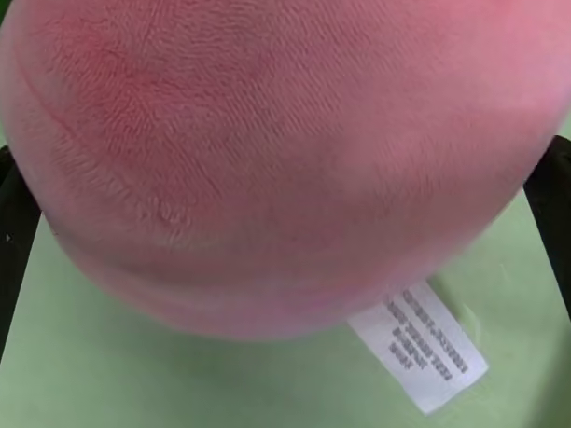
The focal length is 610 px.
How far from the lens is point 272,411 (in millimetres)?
179

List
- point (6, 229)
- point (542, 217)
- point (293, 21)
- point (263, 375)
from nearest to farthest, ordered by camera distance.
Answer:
point (293, 21) → point (6, 229) → point (542, 217) → point (263, 375)

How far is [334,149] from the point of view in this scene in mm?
74

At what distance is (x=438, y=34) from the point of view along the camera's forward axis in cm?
7.1

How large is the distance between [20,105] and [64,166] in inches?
0.42

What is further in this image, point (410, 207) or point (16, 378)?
point (16, 378)

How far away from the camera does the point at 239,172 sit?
2.96 inches

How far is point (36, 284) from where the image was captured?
17.3cm

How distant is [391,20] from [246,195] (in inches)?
1.07

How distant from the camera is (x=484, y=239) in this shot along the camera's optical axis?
16.6 cm

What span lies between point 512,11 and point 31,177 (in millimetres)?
67

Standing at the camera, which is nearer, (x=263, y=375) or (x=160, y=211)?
(x=160, y=211)

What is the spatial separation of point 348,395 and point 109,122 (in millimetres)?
127

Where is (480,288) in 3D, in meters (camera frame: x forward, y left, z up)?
(0.169, -0.051, -0.020)

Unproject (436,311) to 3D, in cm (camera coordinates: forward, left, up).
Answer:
(17.0, -4.0, -2.6)

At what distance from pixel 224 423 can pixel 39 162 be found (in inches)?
4.84

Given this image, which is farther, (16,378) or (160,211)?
(16,378)

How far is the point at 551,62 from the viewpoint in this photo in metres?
0.08

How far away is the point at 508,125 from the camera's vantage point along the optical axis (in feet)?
0.26

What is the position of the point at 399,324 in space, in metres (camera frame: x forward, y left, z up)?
(0.171, -0.031, -0.030)

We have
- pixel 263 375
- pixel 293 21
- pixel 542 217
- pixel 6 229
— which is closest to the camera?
pixel 293 21

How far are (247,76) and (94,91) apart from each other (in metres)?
0.02

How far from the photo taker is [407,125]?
0.245 feet
